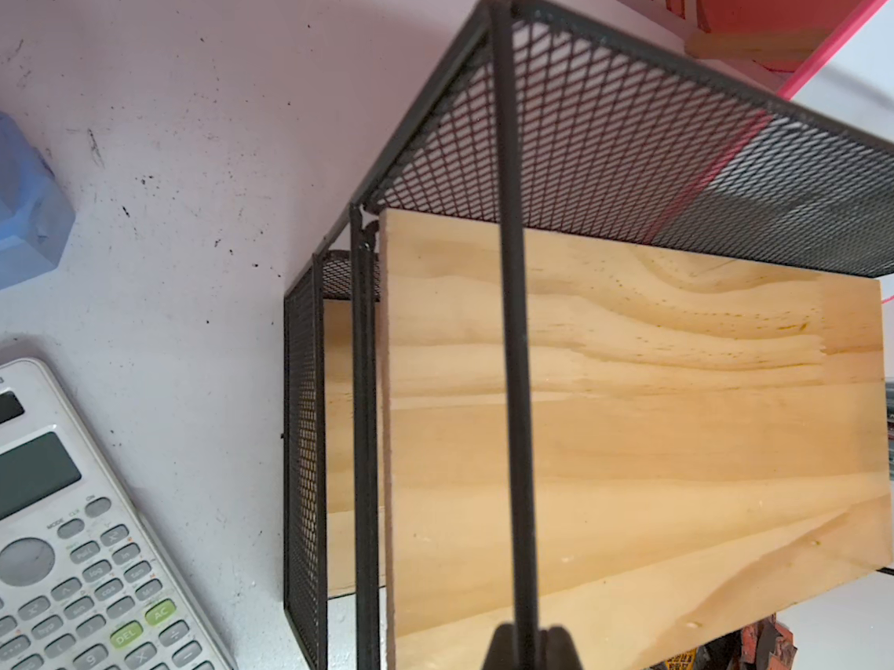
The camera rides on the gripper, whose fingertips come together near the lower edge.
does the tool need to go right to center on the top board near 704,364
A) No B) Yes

B

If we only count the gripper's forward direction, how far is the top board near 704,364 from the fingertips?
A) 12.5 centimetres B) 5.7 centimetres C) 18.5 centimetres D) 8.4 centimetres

A

